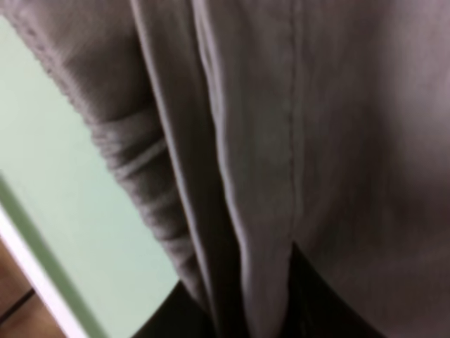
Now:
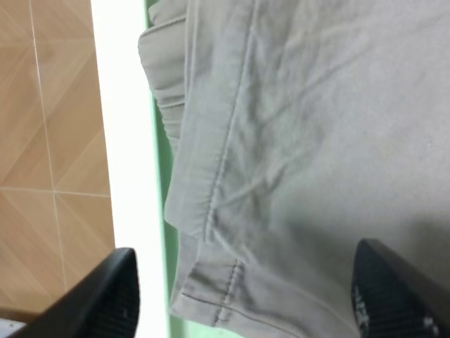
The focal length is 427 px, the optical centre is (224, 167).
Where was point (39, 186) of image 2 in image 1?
hidden
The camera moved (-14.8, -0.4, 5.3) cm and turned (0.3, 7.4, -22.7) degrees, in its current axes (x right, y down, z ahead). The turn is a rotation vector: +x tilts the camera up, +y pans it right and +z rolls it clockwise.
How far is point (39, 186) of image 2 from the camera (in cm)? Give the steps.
Same point in image 1: hidden, so can't triangulate
Estimated depth: about 102.2 cm
